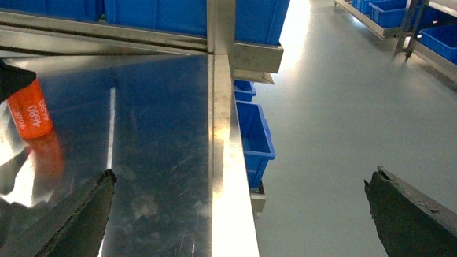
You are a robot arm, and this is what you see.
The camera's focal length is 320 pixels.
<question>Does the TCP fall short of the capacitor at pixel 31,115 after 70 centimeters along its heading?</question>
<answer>No.</answer>
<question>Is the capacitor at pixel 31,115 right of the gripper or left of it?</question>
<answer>Left.</answer>
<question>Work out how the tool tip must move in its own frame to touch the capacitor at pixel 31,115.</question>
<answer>Left by 26.9 centimeters, then down by 16.3 centimeters, then forward by 30.2 centimeters.</answer>
